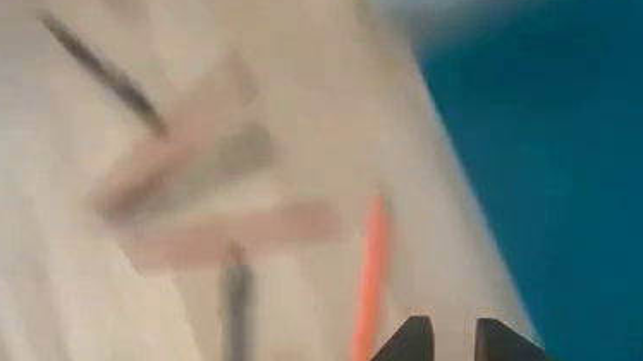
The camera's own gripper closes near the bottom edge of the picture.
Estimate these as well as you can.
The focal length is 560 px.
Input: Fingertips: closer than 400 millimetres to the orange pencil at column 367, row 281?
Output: yes
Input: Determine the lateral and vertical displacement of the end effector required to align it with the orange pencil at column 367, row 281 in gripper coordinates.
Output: left 36 millimetres / down 96 millimetres
